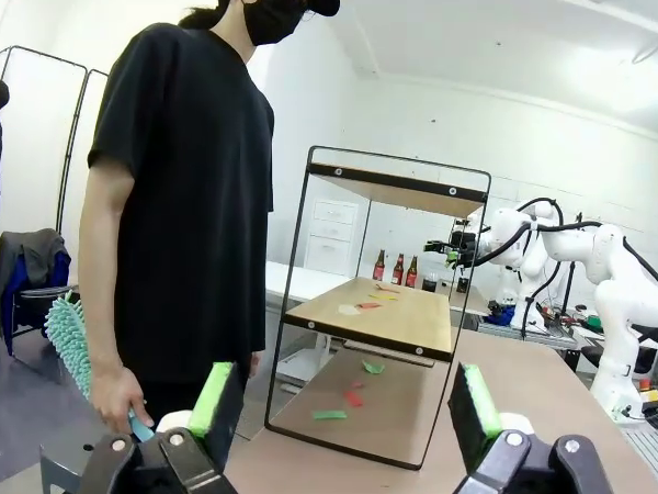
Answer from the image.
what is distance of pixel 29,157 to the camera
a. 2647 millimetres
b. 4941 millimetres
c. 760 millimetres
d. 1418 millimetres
a
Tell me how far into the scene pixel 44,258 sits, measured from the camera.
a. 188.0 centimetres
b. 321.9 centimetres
a
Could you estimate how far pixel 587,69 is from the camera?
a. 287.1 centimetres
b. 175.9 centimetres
a
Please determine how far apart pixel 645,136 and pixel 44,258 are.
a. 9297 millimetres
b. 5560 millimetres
b
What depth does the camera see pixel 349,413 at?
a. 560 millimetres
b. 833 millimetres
a
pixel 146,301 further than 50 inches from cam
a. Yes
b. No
b
